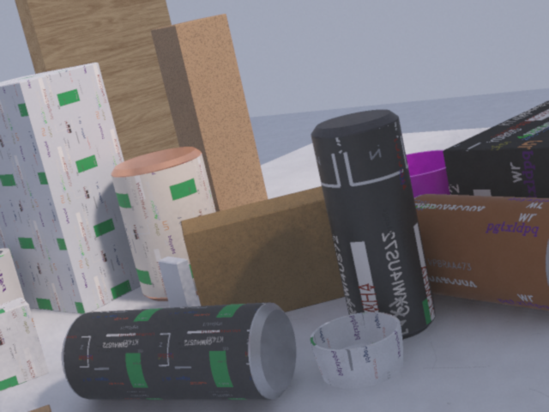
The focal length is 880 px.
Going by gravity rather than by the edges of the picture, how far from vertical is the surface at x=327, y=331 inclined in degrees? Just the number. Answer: 3
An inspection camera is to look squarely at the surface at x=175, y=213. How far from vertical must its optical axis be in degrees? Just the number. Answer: 90
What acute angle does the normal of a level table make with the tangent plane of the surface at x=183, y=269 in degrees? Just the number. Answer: 1
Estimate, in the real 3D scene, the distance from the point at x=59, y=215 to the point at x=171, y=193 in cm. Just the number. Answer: 9.4
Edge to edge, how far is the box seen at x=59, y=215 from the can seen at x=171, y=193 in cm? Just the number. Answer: 1.2
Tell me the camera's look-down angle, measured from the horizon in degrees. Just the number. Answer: 13
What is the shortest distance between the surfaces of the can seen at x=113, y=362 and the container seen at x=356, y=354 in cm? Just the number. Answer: 0.9
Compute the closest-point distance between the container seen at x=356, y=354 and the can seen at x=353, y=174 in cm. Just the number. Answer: 0.6
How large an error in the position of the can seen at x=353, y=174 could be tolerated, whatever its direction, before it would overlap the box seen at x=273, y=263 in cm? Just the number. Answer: 4.7
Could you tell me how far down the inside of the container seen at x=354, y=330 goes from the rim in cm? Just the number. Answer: 1.8
